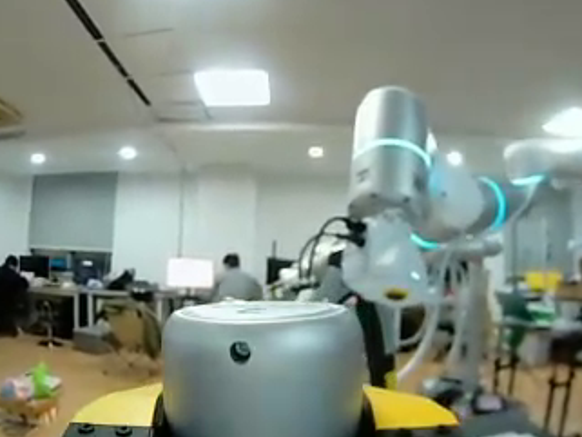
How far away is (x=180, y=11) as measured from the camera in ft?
6.951

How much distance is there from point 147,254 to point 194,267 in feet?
2.461

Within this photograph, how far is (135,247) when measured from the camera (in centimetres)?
484.4

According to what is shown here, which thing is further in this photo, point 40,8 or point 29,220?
point 29,220

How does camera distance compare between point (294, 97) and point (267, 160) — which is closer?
point (294, 97)

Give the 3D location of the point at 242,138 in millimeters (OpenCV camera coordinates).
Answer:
(-541, -893, 4209)

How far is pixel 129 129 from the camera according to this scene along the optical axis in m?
3.864

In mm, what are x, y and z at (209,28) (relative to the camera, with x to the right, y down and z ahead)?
(-538, -1292, 2333)

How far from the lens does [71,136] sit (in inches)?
153.75

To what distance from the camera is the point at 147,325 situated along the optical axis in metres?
3.250

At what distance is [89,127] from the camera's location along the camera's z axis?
383.5cm

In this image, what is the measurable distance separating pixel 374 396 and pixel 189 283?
15.487 ft

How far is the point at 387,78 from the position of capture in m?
3.034

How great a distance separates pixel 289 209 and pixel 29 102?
3317mm

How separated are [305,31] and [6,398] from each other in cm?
309.0

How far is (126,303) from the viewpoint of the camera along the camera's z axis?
3.346 meters

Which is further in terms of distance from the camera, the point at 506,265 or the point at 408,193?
the point at 506,265

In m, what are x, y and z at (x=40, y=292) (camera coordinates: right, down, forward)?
(-3.297, 0.977, 4.241)

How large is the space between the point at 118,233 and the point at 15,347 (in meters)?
2.099

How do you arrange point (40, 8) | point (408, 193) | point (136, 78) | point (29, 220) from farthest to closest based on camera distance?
1. point (29, 220)
2. point (136, 78)
3. point (40, 8)
4. point (408, 193)

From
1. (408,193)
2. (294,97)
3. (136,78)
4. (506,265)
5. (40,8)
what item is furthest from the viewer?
(506,265)

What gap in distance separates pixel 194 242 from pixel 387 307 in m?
4.643

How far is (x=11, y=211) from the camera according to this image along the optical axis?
4557 millimetres
